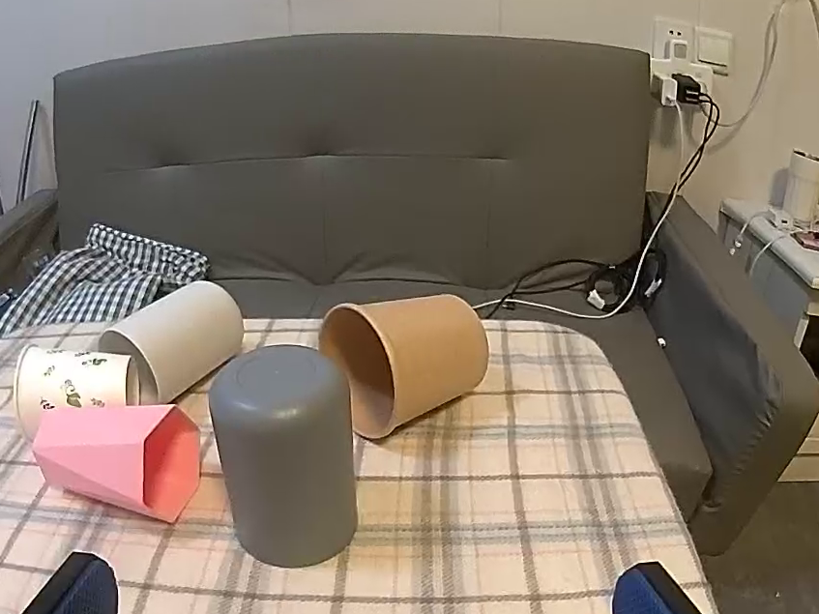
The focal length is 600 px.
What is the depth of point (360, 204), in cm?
101.5
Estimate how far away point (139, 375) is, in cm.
40.1
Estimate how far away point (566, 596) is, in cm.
28.5
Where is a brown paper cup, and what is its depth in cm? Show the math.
Position in the image: (408, 356)
Endpoints: (386, 301), (431, 408)
Size in pixels = sqrt((431 - 386)**2 + (408 - 301)**2) = 116 px
Real size ~ 7.4 cm
Distance = focal length * real size / size in pixels = 600 * 7.4 / 116 = 38.3 cm
